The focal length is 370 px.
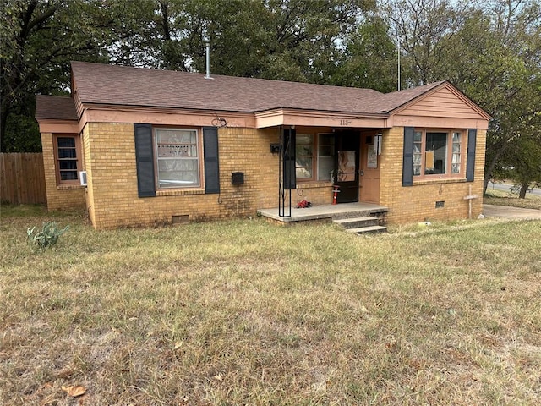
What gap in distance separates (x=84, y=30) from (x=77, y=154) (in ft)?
16.7

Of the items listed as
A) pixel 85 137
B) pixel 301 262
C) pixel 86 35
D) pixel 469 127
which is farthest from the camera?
pixel 86 35

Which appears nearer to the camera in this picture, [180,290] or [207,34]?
[180,290]

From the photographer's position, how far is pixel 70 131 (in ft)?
35.9

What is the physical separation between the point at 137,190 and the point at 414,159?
7164 mm

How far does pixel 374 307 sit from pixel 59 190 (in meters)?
10.6

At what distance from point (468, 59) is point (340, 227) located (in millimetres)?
12487

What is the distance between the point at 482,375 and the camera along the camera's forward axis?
276 centimetres

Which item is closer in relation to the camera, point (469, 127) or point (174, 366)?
point (174, 366)

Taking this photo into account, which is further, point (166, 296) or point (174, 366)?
point (166, 296)

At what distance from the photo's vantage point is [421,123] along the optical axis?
9648 mm

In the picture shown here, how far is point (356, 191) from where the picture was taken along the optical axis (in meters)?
10.6

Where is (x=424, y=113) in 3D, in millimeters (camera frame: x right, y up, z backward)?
(4058, 2346, -9625)

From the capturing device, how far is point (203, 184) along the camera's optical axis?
875 cm

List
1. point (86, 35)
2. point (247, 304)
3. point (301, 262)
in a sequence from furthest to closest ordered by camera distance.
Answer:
point (86, 35)
point (301, 262)
point (247, 304)

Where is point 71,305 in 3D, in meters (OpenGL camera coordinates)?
(-2.10, -1.08, -3.86)

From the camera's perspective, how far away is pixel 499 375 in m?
2.76

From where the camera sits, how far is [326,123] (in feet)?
28.8

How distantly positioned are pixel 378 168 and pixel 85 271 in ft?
24.9

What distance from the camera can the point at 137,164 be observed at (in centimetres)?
791

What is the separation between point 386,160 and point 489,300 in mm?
5787

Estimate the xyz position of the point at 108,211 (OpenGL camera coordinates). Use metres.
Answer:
(-3.44, -0.19, -7.77)

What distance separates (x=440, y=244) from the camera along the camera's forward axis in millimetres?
6809
